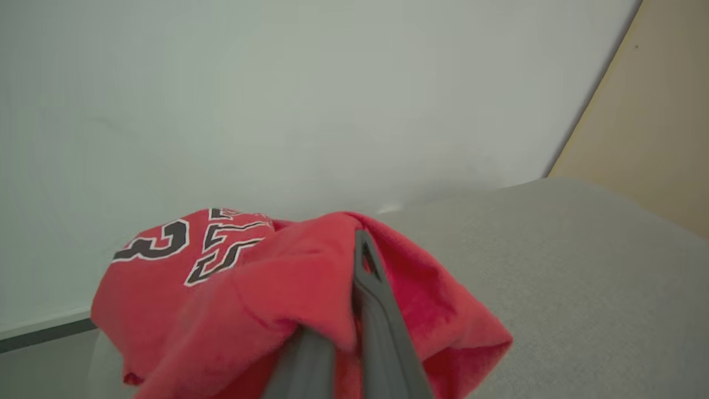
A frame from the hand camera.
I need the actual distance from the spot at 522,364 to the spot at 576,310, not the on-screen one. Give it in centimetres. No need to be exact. 12cm
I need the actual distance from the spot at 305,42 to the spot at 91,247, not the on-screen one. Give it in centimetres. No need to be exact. 50cm
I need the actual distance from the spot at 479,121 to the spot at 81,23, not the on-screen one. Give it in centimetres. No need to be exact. 74cm
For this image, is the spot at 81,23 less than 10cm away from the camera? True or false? false
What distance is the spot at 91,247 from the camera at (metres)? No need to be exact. 0.45m
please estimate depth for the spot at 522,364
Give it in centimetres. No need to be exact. 24cm
